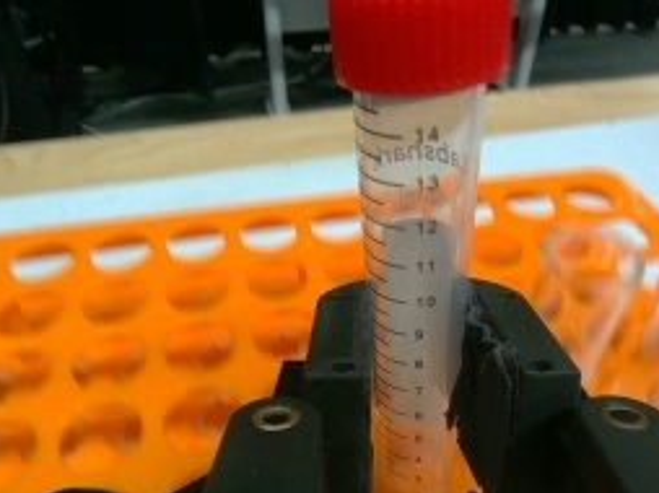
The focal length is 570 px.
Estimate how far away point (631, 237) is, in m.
0.19
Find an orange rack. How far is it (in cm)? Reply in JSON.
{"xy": [63, 351], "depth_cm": 14.4}
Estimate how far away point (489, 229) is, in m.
0.18
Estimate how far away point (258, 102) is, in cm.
174.4
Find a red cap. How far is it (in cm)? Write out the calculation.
Position in the image: (413, 45)
Opposite edges: (333, 48), (509, 48)
Size in the image = 509 - 333 = 176 px
Actual size ≈ 1.9 cm
Distance from the camera = focal length × actual size / size in the image = 570 × 1.9 / 176 = 6.2 cm
